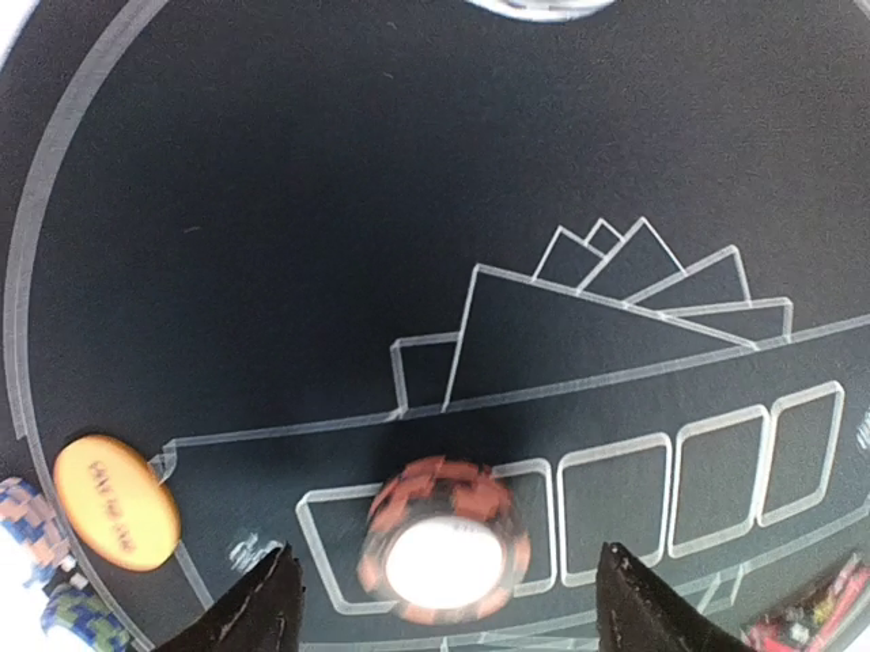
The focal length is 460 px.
**how far in front of the tool tip is the orange BIG BLIND button at (123,512), along the approach
In cm, please.**
~1.8 centimetres

**How far is the orange BIG BLIND button at (123,512) laterally from where the fingertips are in cm?**
10.4 centimetres left

